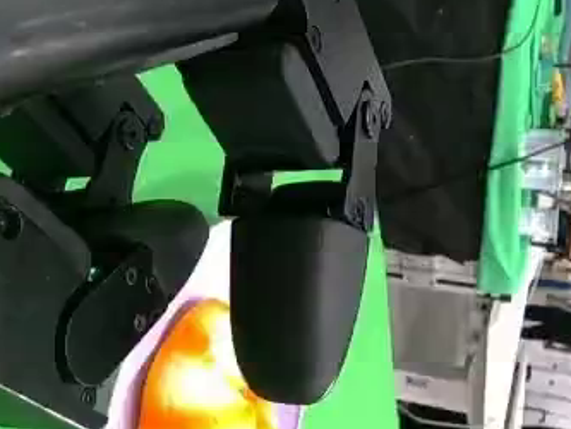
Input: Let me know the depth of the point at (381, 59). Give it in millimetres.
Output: 982 mm
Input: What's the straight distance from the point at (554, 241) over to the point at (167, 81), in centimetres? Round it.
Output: 100 cm
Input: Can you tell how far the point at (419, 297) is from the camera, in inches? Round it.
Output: 156 in
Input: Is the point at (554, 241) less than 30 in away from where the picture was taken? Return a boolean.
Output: false
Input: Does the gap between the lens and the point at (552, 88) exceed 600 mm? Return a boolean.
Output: true
